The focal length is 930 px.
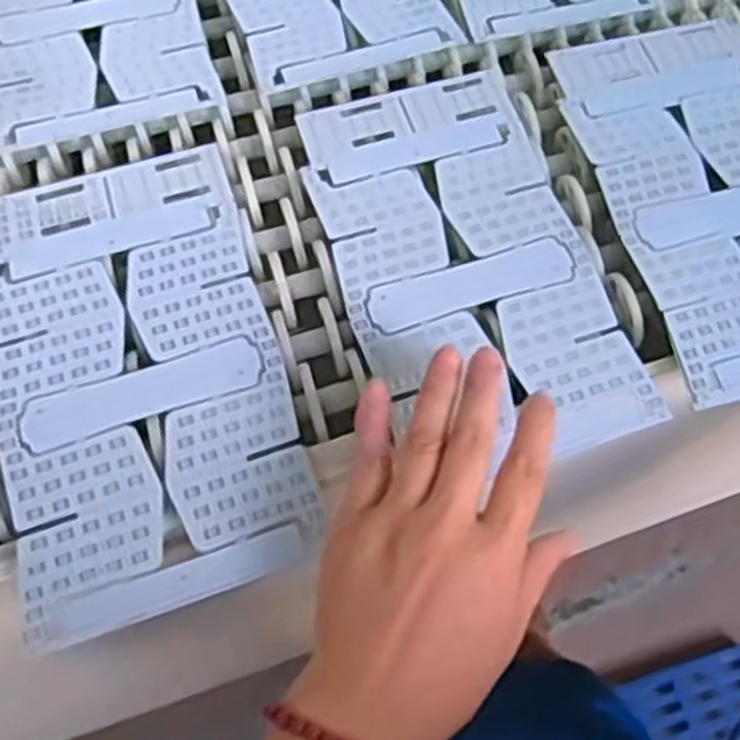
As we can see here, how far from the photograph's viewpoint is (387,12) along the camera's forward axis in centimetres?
58.0

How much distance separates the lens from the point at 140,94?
1.819 ft

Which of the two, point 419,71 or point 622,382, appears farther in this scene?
point 419,71

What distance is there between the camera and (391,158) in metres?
0.52

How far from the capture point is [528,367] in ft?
1.48

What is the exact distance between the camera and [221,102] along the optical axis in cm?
55.1

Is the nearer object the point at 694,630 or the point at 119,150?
the point at 119,150

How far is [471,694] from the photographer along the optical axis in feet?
1.20

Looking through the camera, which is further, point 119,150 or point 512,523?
point 119,150

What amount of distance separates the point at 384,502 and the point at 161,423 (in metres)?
0.13

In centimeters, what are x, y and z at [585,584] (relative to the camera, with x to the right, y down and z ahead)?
(31.6, 30.9, 135.8)

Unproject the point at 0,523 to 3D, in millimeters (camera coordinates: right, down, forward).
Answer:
(-158, 64, 441)

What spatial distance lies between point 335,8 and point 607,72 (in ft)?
0.59

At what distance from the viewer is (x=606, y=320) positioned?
0.46 metres

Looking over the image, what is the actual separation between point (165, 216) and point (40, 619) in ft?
0.68

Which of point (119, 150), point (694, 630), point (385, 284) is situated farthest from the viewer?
point (694, 630)

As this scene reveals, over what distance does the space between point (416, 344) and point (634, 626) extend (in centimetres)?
101.8

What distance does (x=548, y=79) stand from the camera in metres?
0.55

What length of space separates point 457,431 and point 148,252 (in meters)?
0.20

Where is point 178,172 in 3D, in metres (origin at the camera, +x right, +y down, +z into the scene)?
(-0.104, -0.110, 0.522)

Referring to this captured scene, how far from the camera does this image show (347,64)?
560 mm

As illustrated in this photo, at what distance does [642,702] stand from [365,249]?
101.7cm

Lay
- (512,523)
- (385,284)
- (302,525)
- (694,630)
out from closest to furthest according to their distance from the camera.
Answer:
(512,523), (302,525), (385,284), (694,630)
